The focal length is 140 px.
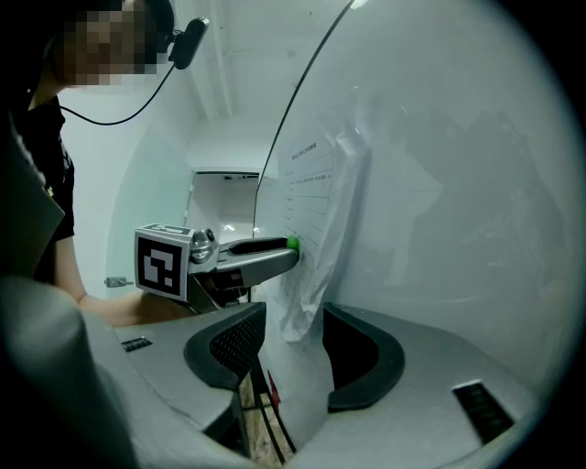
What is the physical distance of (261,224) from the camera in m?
0.563

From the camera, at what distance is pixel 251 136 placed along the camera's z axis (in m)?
1.656

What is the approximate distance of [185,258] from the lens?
0.363 feet

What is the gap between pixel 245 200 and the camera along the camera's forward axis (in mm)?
2699

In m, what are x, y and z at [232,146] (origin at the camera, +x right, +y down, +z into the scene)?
(-0.837, -1.197, 1.601)

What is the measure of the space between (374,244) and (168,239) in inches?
6.67

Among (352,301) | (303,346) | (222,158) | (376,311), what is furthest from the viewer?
(222,158)

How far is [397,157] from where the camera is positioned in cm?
6.1

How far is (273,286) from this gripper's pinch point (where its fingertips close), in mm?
210

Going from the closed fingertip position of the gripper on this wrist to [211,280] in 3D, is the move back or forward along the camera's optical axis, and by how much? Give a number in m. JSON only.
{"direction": "forward", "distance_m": 0.023}

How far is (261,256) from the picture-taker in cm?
15.6

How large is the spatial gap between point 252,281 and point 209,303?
0.056 metres

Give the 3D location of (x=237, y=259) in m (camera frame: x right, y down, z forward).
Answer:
(-0.062, 0.028, 0.146)

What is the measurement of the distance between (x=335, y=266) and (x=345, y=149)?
0.324 ft

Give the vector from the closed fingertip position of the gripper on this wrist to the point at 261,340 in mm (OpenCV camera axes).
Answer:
(-17, 26, -20)

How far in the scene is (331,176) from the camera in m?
0.122

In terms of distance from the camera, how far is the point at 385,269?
6.9 cm

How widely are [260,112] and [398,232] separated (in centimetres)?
258.6

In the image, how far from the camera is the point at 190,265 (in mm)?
125

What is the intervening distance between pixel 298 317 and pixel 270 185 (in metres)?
0.391

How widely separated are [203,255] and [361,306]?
0.159 metres

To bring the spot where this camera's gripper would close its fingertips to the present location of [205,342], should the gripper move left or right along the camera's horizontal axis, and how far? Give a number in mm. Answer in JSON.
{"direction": "left", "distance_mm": 26}

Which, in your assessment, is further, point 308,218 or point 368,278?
point 308,218

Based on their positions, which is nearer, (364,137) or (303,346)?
(364,137)

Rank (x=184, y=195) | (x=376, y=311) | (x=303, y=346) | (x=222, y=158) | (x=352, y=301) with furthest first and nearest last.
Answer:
(x=222, y=158) > (x=184, y=195) > (x=303, y=346) > (x=352, y=301) > (x=376, y=311)

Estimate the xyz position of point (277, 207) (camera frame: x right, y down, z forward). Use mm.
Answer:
(-37, -62, 314)

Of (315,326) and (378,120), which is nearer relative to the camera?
(378,120)
